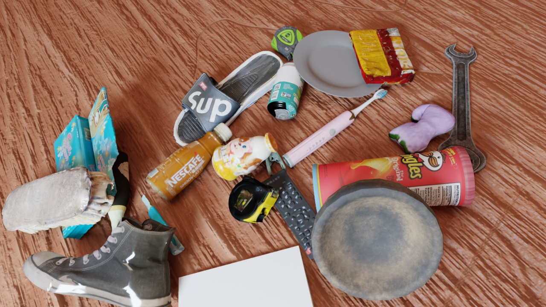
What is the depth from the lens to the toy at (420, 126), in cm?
64.1
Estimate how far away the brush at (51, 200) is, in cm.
63.9
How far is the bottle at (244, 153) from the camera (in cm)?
65.6
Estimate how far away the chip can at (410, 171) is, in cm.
57.7
